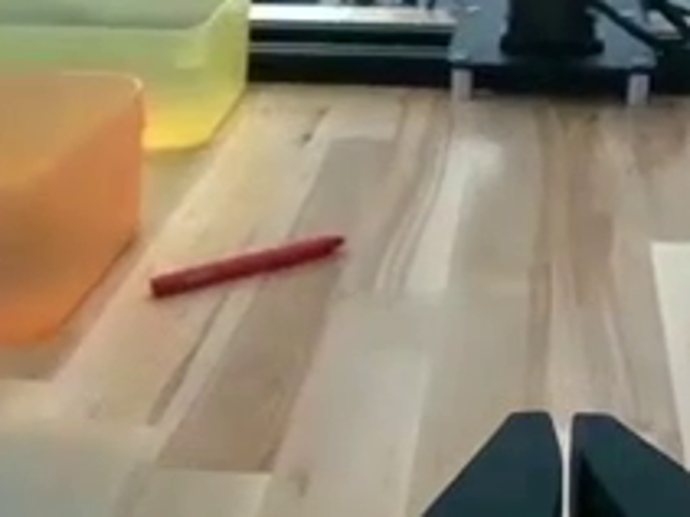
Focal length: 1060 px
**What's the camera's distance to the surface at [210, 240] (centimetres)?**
I'd say 49.0 cm.

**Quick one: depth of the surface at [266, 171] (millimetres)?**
The depth is 557 mm.

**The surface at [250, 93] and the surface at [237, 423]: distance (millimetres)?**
Around 343 mm.

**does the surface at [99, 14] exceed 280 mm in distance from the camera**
yes

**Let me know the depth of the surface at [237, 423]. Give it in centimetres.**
36.5 cm from the camera.

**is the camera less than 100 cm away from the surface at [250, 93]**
yes

